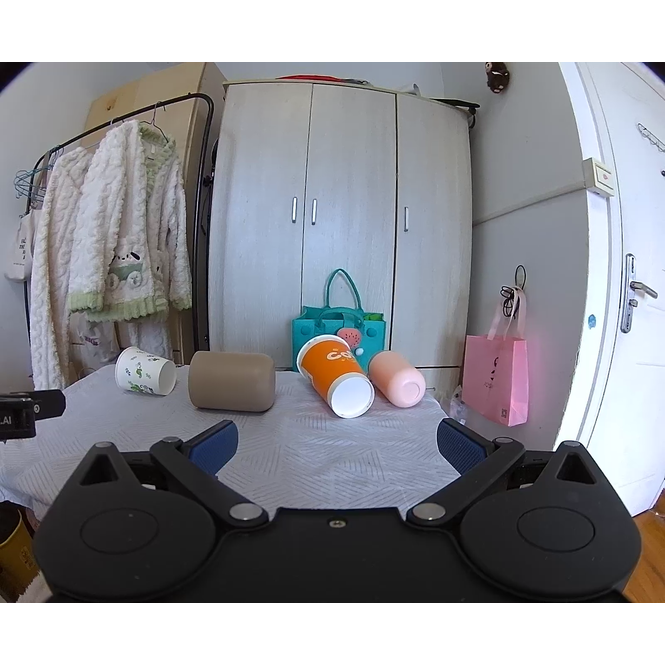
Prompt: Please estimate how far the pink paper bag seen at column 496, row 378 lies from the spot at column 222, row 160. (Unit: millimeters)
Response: 1240 millimetres

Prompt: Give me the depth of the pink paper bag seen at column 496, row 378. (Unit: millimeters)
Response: 892 millimetres

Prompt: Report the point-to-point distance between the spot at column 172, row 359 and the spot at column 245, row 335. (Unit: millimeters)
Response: 343 millimetres

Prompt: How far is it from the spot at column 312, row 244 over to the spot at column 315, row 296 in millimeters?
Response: 191 millimetres

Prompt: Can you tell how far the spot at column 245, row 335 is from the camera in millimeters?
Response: 1127 millimetres

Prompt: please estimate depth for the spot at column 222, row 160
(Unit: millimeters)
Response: 951 millimetres

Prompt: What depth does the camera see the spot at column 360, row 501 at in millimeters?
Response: 234 millimetres

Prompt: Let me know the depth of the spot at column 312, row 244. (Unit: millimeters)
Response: 1085 millimetres

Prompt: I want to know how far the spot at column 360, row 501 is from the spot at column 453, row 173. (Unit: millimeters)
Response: 1309 millimetres

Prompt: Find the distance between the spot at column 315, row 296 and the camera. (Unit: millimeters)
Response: 1128 millimetres

